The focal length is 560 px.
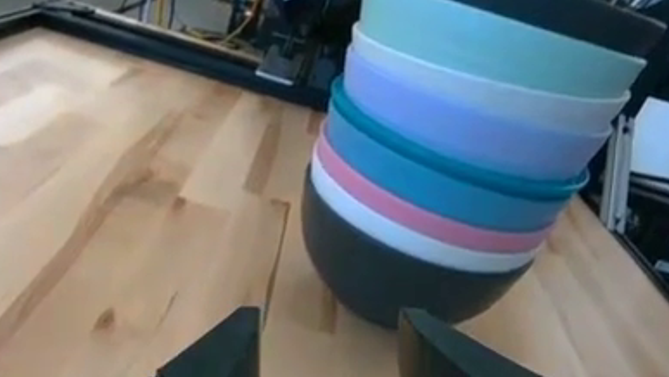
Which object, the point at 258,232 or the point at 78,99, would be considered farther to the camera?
the point at 78,99

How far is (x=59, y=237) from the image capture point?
27.3cm

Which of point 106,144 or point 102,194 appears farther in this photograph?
point 106,144

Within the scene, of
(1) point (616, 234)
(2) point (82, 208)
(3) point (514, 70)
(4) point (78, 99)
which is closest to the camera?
(3) point (514, 70)

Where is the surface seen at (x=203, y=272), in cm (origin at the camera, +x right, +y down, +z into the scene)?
(-6.9, 4.4, 28.6)

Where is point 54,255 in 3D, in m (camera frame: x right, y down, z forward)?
(-0.138, 0.033, 0.262)

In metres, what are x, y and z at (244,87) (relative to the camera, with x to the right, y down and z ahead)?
(-0.084, -0.092, 0.519)

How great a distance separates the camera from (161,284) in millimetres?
268

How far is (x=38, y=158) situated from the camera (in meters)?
0.32

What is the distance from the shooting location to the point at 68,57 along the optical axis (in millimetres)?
454

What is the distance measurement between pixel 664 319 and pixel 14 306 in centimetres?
39.2

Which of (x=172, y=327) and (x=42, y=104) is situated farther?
(x=42, y=104)

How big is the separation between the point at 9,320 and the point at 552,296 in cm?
31.2

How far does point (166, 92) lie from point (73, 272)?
0.750 feet

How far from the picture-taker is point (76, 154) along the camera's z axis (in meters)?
0.34

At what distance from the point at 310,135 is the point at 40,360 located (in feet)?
0.95

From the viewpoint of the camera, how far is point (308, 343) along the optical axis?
0.27 m

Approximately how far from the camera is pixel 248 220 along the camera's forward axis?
1.101 feet

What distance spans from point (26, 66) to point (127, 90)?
7.8cm

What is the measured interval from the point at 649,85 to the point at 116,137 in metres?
0.61

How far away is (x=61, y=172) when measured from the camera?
319 mm

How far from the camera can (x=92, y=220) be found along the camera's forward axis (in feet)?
0.96

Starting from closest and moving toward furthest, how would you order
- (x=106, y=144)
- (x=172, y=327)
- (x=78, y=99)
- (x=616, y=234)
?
(x=172, y=327) → (x=106, y=144) → (x=78, y=99) → (x=616, y=234)
